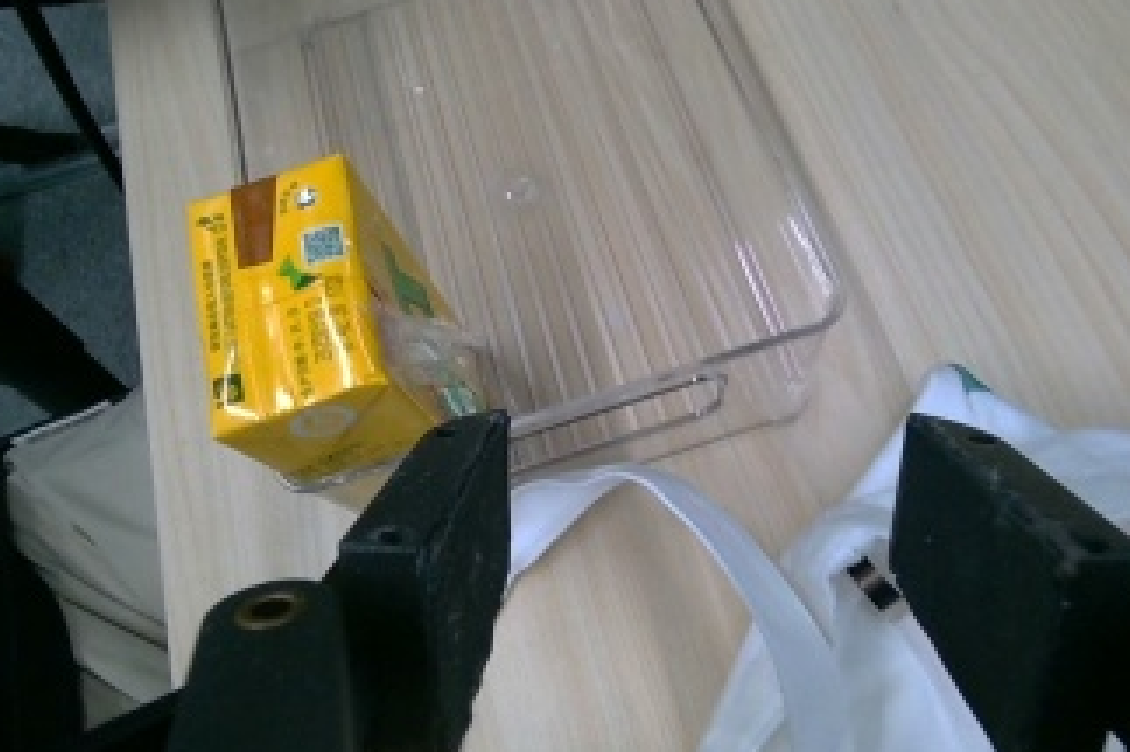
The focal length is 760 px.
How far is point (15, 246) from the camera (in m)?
1.097
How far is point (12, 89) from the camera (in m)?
1.153
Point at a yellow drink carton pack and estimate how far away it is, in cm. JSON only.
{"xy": [334, 341], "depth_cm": 16.4}
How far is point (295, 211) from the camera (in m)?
0.176
